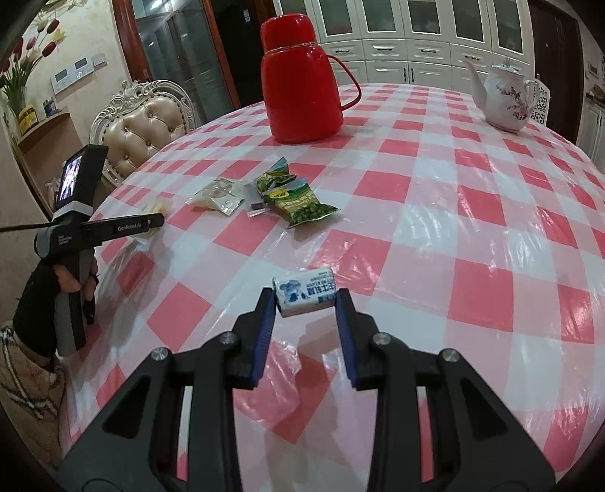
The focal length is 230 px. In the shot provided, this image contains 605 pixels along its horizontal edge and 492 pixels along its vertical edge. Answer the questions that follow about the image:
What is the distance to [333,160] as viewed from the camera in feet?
0.982

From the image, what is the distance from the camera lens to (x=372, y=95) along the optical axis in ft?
1.837

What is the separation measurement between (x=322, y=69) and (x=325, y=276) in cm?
32.9

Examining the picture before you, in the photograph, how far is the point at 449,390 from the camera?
1.94 inches

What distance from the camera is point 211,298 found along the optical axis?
0.176m

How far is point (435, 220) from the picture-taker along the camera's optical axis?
185mm

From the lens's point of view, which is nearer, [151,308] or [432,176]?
[151,308]

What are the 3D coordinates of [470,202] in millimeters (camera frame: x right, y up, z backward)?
(168, 35, -191)

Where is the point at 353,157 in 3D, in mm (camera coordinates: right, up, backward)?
(65, 108, -296)

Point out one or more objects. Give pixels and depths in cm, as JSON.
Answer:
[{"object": "pale packet", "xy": [219, 195], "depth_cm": 26.5}, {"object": "red flask", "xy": [301, 83], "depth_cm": 29.7}, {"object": "small milk candy", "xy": [304, 296], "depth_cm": 11.7}]

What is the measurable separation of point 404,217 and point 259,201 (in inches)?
5.94

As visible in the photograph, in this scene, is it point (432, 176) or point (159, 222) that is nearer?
point (432, 176)

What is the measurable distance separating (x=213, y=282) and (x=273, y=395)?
11.0 centimetres

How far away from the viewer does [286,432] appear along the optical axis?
0.096 metres

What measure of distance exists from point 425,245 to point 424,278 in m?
0.032

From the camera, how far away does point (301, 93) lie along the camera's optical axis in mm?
307

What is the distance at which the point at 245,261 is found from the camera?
0.649 ft

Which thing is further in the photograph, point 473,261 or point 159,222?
point 159,222
